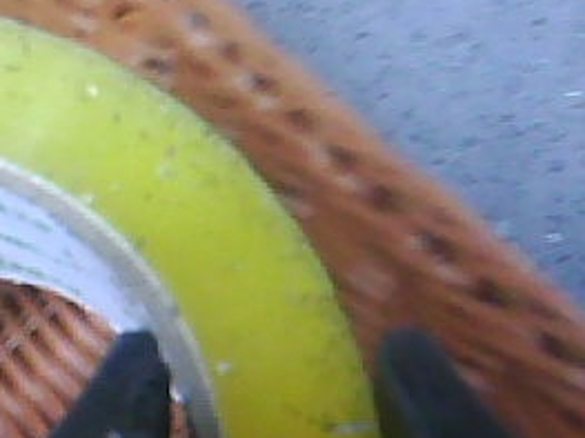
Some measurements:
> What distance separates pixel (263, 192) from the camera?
about 11.5 cm
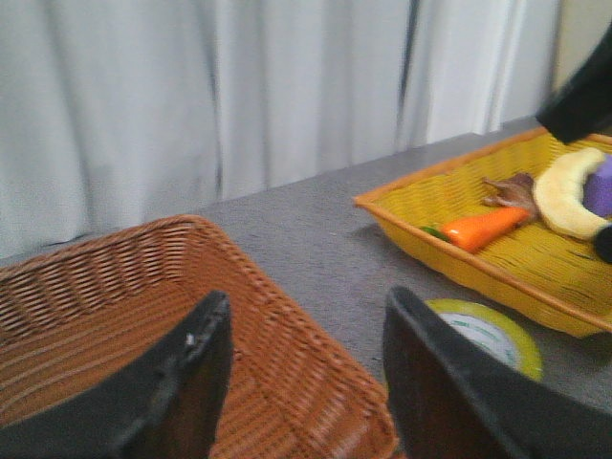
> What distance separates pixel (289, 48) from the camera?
about 64.3 cm
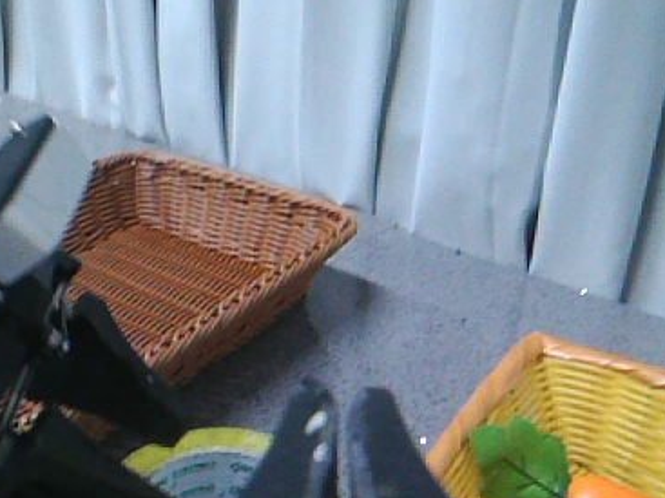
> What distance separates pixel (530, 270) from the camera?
about 75.0 cm
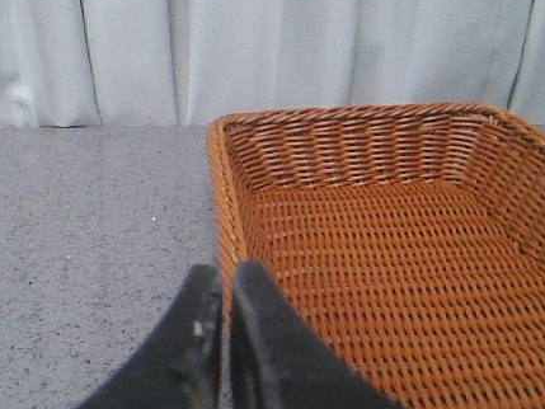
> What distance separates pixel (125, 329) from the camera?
about 36.8 cm
